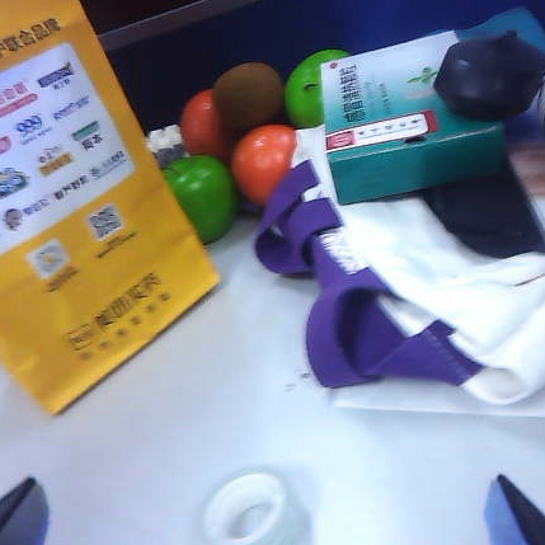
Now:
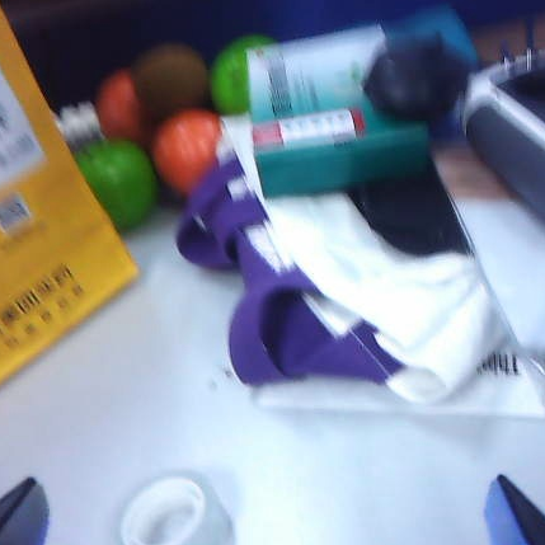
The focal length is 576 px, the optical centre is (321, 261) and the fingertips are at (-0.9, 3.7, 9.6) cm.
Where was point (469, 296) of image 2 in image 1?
out of view
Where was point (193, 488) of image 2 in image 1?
[273, 483]
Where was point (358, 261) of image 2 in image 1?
[433, 262]
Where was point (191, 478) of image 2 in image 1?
[270, 474]
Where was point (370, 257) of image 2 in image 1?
[445, 258]
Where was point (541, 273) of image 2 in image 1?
out of view
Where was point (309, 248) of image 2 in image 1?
[383, 250]
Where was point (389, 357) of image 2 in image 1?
[466, 357]
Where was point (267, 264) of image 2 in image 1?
[341, 267]
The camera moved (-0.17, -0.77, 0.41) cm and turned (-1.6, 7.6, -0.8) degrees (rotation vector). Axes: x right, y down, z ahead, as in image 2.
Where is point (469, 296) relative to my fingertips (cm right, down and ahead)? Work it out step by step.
In image 1: out of view, so can't triangulate
Estimated depth: about 29.5 cm
Right of the camera = (x - centre x) * depth / focal length = (469 - 321) * 29.5 / 576 = 7.6 cm
Down from the camera = (y - centre y) * depth / focal length = (296 - 261) * 29.5 / 576 = 1.8 cm
Offset = (right, down, depth) - fingertips = (7.6, 1.8, 29.5) - (-0.9, 3.7, 9.6) = (8.5, -1.9, 19.9) cm
Between the fingers? no
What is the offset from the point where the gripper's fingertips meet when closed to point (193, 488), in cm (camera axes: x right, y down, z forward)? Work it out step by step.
In image 1: (273, 483)
Lens distortion: small
With the camera's turn undone = (273, 483) rotated by (1.6, -7.6, 0.8) degrees = (193, 468)
Disparity in y = 468 - 488 = -20 px
Pixels from centre = 468 - 261 = 207 px
Depth = (focal length * move down - pixels from centre * move ahead) / disparity = (576 * (-0.77) - 207 * 0.41) / (-20) = (-443.52 - 84.87) / (-20) = -528.39 / (-20) = 26.4 cm
Right of the camera = (x - centre x) * depth / focal length = (193 - 321) * 26.4 / 576 = -5.9 cm
Down from the camera = (y - centre y) * depth / focal length = (488 - 261) * 26.4 / 576 = 10.4 cm
Offset = (right, down, depth) - fingertips = (-5.9, 10.4, 26.4) - (-0.9, 3.7, 9.6) = (-5.0, 6.7, 16.8) cm
Between the fingers? no
